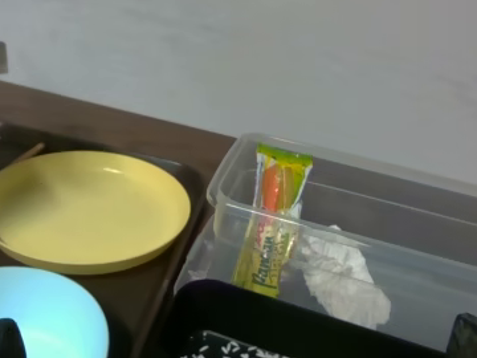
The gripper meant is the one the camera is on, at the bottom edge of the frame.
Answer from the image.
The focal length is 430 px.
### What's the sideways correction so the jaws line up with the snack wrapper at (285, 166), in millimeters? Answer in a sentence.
The lateral shift required before the jaws line up with the snack wrapper at (285, 166) is 46 mm right.

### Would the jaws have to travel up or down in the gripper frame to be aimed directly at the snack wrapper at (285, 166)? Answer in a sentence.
In the gripper frame, the vertical direction toward the snack wrapper at (285, 166) is down.

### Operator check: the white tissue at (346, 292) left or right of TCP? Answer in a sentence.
The white tissue at (346, 292) is positioned to the gripper's right.

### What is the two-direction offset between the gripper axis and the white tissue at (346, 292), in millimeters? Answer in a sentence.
The in-plane displacement from the gripper axis to the white tissue at (346, 292) amounts to 90 mm right and 130 mm down.

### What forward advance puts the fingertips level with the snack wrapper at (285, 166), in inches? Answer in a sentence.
To be level with the snack wrapper at (285, 166), the gripper must still advance 10.2 in.

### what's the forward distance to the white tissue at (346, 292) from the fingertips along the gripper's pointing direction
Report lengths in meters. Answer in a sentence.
In the pointing direction, the distance still to close between the jaws and the white tissue at (346, 292) is 0.197 m.

